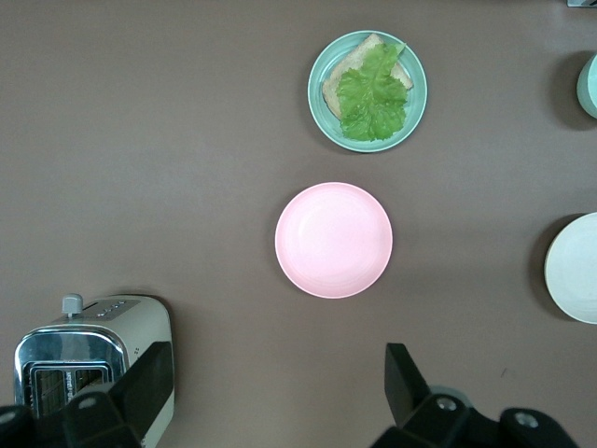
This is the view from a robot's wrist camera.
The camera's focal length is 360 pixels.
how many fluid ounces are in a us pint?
there are 16 us fluid ounces in a us pint.
How far off is point (134, 287) from whoever took this picture? Use a full sentence.
From the look of it, point (134, 287) is 643 mm from the camera.
Report the point-to-point distance between the point at (574, 269) and point (1, 267). Use a full sentence.
distance from the point at (574, 269) to point (1, 267) is roughly 1019 mm
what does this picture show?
it's a top-down view of some plates, one holding bread and a green leaf, with a toaster and black gripper parts near the bottom.
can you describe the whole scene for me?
a few plates sit on a plain grey-brown surface, including an empty pink one near the middle and a light teal one with bread and lettuce above it. a white plate and a teal item are partly cut off at the right edge. a cream and chrome toaster is at the lower left, with black gripper parts along the bottom.
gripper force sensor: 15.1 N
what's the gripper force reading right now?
the gripper force sensor reads 15.1 N.
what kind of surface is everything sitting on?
a plain grey-brown surface
